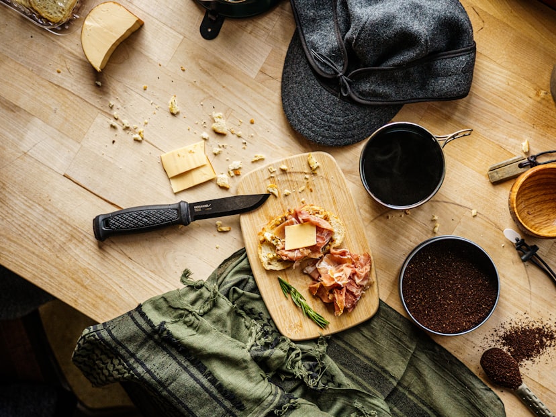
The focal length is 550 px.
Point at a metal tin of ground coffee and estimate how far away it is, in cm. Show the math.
Position in the image: (449, 285)
Opposite edges: (406, 259), (492, 311)
Span in pixels = sqrt((492 - 406)**2 + (311 - 259)**2) = 100 px
Physical span ~ 12.4 cm
Depth = focal length * physical span / span in pixels = 550 * 12.4 / 100 = 68.2 cm
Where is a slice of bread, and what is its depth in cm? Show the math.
Position in the image: (276, 241)
Opposite edges: (258, 251), (340, 219)
Span in pixels = sqrt((340 - 258)**2 + (251 - 219)**2) = 88 px
Physical span ~ 10.9 cm
Depth = focal length * physical span / span in pixels = 550 * 10.9 / 88 = 68.1 cm
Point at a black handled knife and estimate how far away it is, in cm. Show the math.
Position in the image: (172, 215)
Opposite edges: (93, 227), (268, 196)
Span in pixels = sqrt((268 - 93)**2 + (227 - 196)**2) = 178 px
Physical span ~ 21.7 cm
Depth = focal length * physical span / span in pixels = 550 * 21.7 / 178 = 67.1 cm
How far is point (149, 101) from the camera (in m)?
0.69
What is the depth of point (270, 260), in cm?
67.7
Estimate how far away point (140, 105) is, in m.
0.70
